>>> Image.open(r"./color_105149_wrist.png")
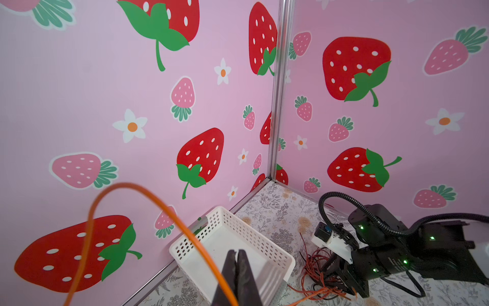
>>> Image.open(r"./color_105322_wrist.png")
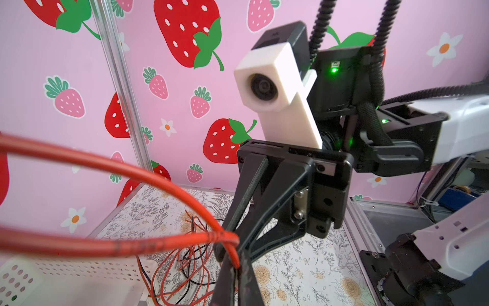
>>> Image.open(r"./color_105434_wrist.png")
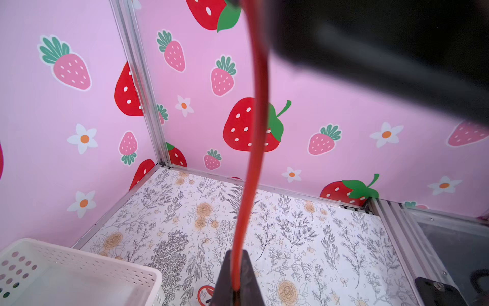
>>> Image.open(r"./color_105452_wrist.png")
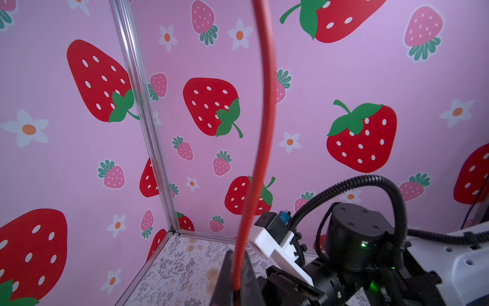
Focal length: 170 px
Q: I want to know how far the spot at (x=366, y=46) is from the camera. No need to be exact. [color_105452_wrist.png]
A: About 15 in.
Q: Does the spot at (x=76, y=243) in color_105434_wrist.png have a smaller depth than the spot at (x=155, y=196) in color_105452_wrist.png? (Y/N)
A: Y.
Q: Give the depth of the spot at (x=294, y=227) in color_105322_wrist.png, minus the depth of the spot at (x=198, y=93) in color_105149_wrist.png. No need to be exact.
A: -12 in.
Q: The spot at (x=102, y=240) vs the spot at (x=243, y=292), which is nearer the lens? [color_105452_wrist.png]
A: The spot at (x=243, y=292).
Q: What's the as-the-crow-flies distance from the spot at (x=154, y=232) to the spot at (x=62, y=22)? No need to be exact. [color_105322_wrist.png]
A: About 21 in.
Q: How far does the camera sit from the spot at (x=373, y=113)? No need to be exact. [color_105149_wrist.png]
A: About 20 in.
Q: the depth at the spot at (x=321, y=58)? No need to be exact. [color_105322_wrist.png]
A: About 6 in.
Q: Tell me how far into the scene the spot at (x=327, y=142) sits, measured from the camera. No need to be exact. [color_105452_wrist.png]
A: About 19 in.
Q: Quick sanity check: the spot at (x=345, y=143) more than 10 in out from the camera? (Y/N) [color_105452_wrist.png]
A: Y.
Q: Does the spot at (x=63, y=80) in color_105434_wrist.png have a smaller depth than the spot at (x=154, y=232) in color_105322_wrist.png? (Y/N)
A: Y.
